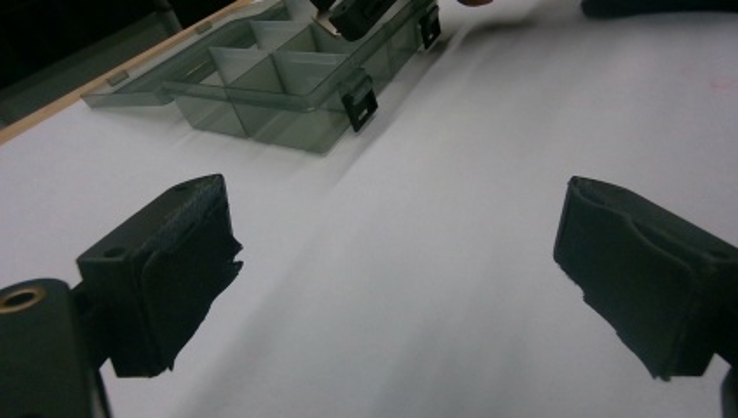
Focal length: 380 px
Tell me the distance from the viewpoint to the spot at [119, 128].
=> 31.2 centimetres.
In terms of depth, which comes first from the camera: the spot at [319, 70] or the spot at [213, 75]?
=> The spot at [319, 70].
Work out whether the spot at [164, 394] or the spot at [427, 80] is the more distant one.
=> The spot at [427, 80].
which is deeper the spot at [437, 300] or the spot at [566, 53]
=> The spot at [566, 53].
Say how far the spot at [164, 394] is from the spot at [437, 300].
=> 11.2 centimetres.
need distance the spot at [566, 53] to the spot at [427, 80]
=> 10.4 centimetres.
